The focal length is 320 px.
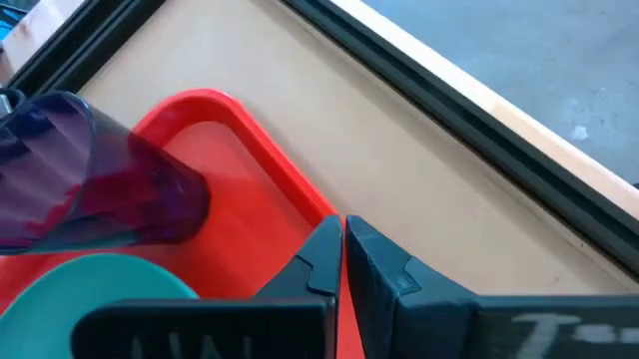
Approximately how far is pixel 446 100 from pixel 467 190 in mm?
65

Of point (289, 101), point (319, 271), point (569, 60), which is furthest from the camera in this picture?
point (569, 60)

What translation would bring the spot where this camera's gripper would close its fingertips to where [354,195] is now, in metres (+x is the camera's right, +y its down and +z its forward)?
(0.016, -0.007, 0.126)

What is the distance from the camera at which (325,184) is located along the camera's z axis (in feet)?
0.802

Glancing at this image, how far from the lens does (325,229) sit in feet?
0.299

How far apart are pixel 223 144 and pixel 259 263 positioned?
0.347 feet

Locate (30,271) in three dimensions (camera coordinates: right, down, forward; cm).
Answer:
(-25.4, 8.1, 28.3)

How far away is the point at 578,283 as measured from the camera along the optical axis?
18.2cm

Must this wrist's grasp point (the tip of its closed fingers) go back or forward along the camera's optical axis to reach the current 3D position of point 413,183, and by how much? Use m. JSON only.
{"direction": "forward", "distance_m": 0.116}

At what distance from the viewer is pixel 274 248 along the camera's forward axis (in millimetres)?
243

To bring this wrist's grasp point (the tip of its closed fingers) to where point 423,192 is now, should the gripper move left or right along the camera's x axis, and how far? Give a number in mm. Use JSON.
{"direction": "right", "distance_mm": 62}

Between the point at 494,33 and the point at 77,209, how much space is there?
1.319m

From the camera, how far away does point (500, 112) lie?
216mm

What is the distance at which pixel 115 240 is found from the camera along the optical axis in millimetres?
192

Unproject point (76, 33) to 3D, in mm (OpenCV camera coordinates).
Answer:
(-280, -170, 372)

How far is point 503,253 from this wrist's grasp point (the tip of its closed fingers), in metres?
0.139

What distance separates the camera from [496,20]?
1128 mm

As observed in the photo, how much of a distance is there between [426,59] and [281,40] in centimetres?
13.1

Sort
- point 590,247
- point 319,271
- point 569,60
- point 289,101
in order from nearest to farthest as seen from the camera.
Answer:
point 319,271 < point 590,247 < point 289,101 < point 569,60

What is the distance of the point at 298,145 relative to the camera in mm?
262

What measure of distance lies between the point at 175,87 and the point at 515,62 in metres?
1.135

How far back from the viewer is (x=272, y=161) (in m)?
0.236

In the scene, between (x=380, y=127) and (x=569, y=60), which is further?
(x=569, y=60)

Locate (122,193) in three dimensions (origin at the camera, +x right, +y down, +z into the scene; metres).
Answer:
(-0.108, 0.008, 0.178)

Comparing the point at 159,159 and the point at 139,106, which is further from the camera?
the point at 139,106

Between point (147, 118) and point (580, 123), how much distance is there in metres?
1.164
